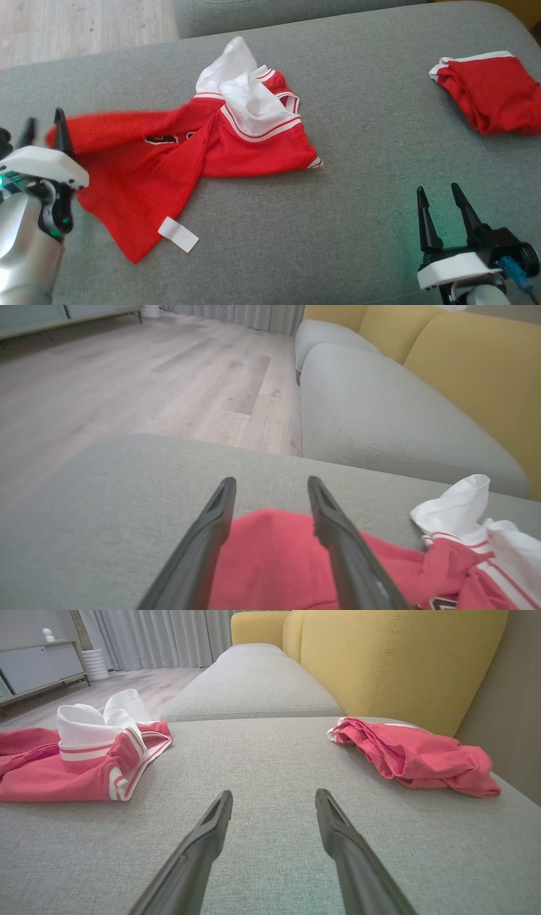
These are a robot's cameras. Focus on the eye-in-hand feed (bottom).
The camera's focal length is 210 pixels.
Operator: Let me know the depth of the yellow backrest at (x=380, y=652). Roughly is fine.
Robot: Looks like 49 centimetres.
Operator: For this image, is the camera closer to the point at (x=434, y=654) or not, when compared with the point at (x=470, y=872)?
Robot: no
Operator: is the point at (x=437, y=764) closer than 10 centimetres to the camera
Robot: no
